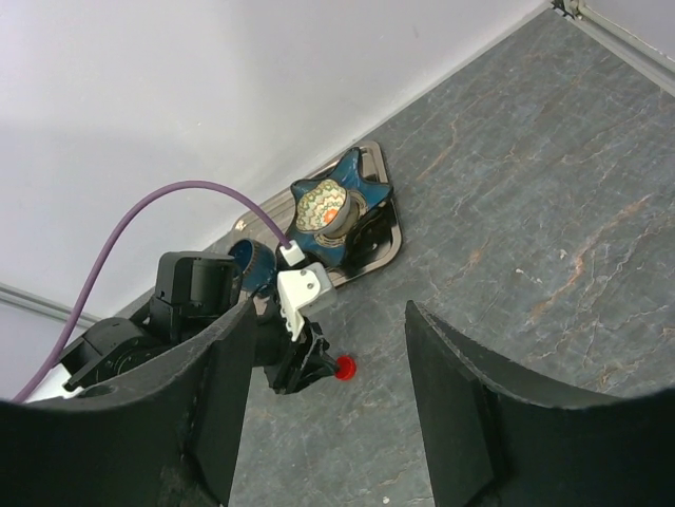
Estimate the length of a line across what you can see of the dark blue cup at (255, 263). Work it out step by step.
True span ≈ 8.2 cm
Endpoints: (246, 239), (264, 284)
Span in pixels = √((264 - 246)² + (284 - 239)²) = 48 px
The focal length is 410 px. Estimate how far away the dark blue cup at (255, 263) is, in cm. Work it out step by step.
Distance from the camera = focal length × true span / span in pixels = 410 × 8.2 / 48 = 70.0 cm
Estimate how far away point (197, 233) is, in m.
0.886
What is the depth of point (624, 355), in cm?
37.1
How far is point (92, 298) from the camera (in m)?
0.979
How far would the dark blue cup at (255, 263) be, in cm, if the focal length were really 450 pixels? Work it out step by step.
Distance from the camera = focal length × true span / span in pixels = 450 × 8.2 / 48 = 76.9 cm
